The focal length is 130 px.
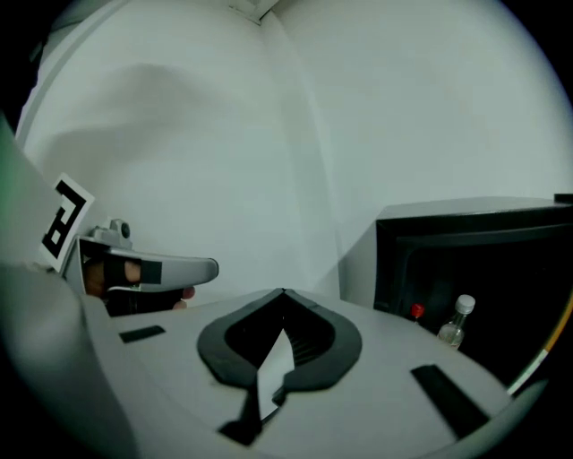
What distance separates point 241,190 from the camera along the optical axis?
1.306ft

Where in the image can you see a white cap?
(466, 304)

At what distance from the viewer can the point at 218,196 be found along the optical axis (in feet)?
1.15

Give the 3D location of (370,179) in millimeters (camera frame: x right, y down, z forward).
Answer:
(291, -162, 412)

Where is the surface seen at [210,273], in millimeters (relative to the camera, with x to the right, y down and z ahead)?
(-77, 49, 124)

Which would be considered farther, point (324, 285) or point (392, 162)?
point (324, 285)

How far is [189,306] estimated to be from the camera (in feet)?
0.90

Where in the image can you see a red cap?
(418, 311)

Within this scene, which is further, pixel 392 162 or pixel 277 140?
pixel 277 140

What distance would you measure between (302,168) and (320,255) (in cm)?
35.9

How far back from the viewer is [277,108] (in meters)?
0.51

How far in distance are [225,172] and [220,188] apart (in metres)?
0.05

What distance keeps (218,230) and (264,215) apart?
16.4cm

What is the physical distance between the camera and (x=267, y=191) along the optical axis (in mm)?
465

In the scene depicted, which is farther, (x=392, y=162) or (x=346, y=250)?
(x=346, y=250)

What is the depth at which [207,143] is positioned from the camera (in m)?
0.32

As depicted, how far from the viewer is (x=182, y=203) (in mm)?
282

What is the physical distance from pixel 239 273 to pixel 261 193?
0.889 feet

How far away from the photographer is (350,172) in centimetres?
44.8
